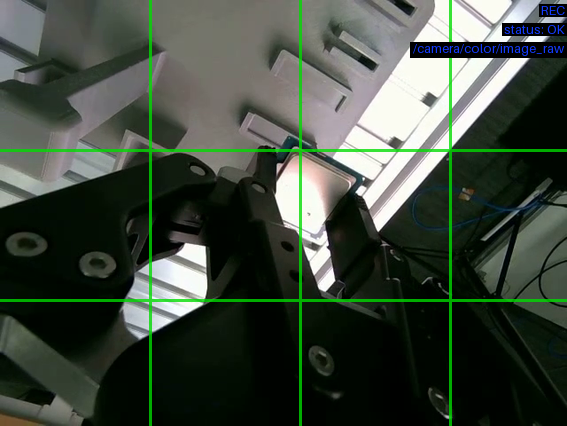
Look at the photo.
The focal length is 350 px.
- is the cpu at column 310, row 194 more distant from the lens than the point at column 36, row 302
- yes
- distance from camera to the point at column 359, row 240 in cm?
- Around 13.0 centimeters.
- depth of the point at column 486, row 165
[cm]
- 122.1 centimeters.
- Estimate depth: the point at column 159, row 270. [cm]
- Somewhere near 35.1 centimeters.
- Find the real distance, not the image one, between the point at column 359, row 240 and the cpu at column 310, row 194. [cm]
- About 3.1 centimeters apart.
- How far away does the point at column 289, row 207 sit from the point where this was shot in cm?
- It's roughly 15.1 centimeters from the lens.
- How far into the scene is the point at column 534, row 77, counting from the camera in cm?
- Roughly 105.6 centimeters from the viewpoint.
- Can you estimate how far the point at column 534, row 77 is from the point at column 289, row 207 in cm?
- Straight line: 125.2 centimeters.
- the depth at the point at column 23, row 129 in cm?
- That's 12.2 centimeters.
